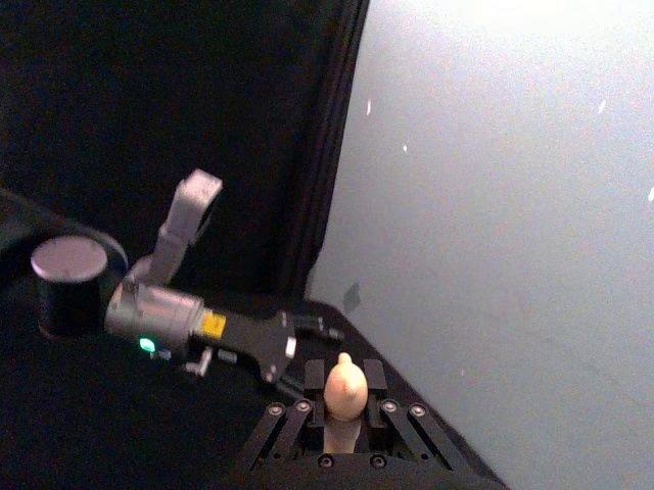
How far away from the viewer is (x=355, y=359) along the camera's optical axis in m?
0.694

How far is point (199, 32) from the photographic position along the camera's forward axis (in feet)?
2.763

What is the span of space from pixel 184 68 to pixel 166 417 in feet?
2.319

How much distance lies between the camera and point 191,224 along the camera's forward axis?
0.973 feet

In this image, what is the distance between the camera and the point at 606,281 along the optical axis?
1.338ft

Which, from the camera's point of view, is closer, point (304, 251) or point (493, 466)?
point (493, 466)

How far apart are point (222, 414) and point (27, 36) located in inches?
30.11

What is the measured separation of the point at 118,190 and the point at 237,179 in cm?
25.9

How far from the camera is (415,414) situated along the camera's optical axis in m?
0.131

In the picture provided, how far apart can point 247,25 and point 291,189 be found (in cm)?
38.0

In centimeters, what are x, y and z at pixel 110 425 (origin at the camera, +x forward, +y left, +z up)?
(41.2, 22.1, -18.6)

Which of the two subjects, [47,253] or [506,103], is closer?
[47,253]

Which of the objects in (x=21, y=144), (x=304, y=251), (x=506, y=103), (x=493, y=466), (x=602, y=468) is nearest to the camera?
(x=602, y=468)

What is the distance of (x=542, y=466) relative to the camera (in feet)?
1.453

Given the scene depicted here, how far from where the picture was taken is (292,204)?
1.010 meters

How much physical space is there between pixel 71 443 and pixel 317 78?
0.868 meters

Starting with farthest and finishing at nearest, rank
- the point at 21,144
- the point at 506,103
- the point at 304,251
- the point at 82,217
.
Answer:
1. the point at 304,251
2. the point at 82,217
3. the point at 21,144
4. the point at 506,103

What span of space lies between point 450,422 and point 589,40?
1.689 ft

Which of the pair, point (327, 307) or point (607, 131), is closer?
point (607, 131)

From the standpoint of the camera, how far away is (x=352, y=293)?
869mm

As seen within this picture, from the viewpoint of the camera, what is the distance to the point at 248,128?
3.070 feet

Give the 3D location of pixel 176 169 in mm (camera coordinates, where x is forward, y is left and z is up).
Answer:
(897, 332, 169)

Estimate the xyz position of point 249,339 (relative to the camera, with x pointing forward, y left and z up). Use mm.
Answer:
(381, 71, -89)
